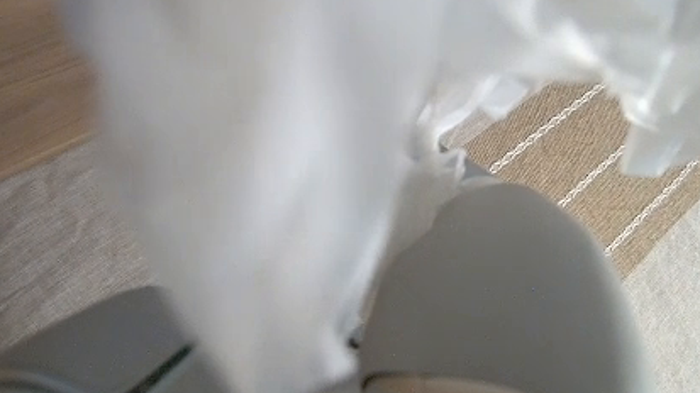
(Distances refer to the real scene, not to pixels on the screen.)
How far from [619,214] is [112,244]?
0.722 meters

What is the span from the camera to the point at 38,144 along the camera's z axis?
418mm

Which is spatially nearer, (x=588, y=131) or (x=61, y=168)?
(x=61, y=168)

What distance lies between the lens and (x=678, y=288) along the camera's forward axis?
0.574 m

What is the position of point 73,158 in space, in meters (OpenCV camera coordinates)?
(-0.290, -0.033, 0.451)

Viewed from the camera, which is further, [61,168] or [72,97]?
[61,168]

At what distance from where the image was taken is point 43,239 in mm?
420

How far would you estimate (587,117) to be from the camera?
627 mm

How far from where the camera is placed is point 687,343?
0.551 meters

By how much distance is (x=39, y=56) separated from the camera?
34.2cm

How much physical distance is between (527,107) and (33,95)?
60.7 cm

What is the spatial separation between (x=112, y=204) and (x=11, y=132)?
0.309 feet

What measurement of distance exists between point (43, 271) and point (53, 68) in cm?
18.5

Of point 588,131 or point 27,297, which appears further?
point 588,131

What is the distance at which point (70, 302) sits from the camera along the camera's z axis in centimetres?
40.6

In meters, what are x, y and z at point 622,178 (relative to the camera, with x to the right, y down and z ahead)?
(0.473, -0.030, 0.609)

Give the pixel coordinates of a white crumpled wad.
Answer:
[272,154]

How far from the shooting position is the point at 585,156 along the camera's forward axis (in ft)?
1.987
